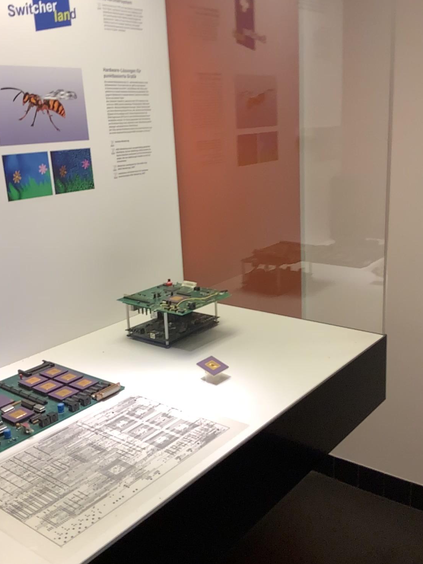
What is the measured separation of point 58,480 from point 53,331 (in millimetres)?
503

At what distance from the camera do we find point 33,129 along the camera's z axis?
47.8 inches

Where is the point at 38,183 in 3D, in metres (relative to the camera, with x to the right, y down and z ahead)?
(-0.34, -0.20, 1.21)

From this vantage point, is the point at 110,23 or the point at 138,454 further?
the point at 110,23

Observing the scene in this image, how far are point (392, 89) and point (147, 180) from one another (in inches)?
34.2

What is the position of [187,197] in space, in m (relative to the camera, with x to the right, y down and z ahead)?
(-0.07, -0.23, 1.64)

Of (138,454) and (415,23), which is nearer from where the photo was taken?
(138,454)

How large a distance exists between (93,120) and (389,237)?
1.10 m

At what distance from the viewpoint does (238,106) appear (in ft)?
5.82

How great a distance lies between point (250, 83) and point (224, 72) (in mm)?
129

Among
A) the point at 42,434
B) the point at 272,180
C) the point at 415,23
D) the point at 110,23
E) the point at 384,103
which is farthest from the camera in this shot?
the point at 272,180

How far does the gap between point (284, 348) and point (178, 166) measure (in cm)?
62

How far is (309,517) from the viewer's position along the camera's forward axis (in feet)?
6.82

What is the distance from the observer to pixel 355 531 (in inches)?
79.0

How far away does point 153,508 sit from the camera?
76cm

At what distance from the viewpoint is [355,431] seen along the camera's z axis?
2195 millimetres

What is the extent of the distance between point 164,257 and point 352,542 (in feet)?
3.75

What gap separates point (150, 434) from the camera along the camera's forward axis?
0.93 m

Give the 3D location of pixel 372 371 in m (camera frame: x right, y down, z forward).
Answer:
(0.34, 0.19, 1.26)

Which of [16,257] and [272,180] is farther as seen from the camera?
[272,180]

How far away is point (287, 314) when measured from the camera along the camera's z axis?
60.4 inches

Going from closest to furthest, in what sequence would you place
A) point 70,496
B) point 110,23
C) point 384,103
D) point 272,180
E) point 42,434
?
point 70,496, point 42,434, point 384,103, point 110,23, point 272,180

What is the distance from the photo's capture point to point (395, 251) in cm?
194
